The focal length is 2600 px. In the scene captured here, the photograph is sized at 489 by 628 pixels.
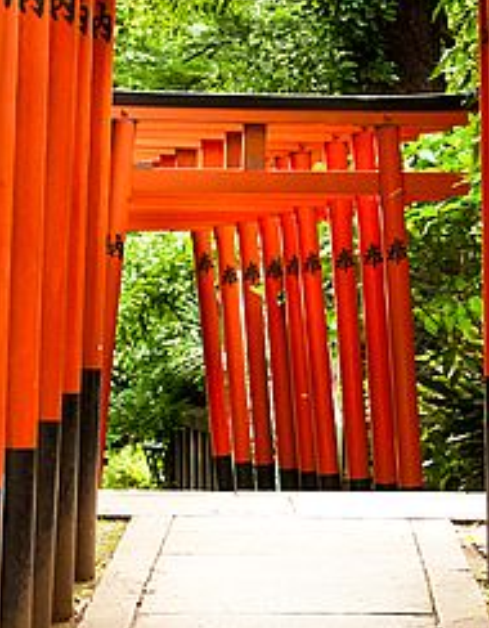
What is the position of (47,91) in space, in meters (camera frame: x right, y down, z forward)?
(-0.75, -0.85, 10.03)

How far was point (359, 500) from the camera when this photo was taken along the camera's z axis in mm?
14995

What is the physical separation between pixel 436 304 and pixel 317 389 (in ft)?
7.12

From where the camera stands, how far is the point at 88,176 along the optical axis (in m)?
12.1

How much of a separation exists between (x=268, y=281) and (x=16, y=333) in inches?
552

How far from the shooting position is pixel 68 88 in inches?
422

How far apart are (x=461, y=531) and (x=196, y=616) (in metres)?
2.89

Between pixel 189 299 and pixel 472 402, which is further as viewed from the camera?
pixel 189 299

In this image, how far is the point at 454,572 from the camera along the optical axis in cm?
1236

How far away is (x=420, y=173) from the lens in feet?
64.5

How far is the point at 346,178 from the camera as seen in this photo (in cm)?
1882

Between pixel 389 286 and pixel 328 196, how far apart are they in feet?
3.44

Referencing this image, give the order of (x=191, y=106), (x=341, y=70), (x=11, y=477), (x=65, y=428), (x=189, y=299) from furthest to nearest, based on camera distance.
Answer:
1. (x=189, y=299)
2. (x=341, y=70)
3. (x=191, y=106)
4. (x=65, y=428)
5. (x=11, y=477)

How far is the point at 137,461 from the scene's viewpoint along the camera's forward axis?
31123mm

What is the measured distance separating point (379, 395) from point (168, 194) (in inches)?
85.7

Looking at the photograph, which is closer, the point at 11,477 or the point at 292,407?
the point at 11,477

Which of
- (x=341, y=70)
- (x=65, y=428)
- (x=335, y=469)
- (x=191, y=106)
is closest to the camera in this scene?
(x=65, y=428)

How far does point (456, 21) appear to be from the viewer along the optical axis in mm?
22683

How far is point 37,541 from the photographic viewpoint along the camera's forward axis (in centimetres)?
1061

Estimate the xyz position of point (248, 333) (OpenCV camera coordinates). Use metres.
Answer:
(0.04, 0.18, 24.37)

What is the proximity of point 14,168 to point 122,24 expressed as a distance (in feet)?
68.1

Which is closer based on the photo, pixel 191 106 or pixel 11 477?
pixel 11 477

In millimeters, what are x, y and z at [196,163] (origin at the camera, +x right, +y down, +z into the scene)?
(-390, -1238, 21602)
